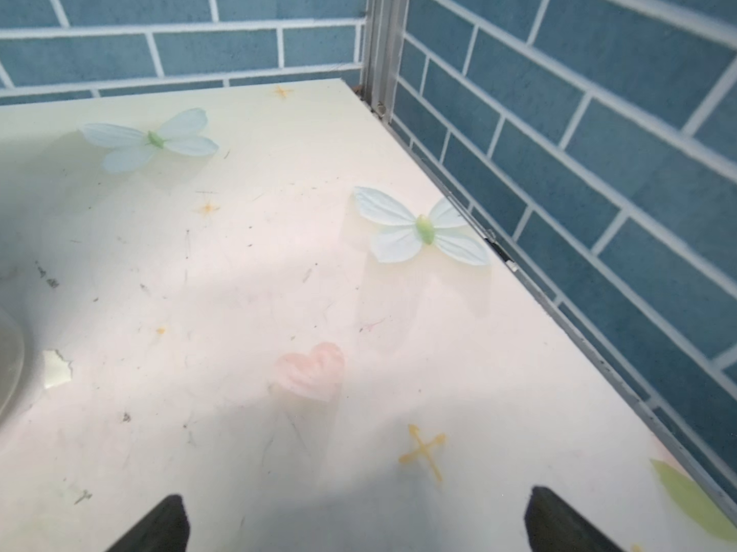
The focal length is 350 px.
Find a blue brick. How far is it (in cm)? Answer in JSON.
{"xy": [659, 65], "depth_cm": 19.0}
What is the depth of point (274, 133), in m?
0.33
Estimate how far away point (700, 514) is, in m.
0.17
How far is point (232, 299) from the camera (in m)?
0.21
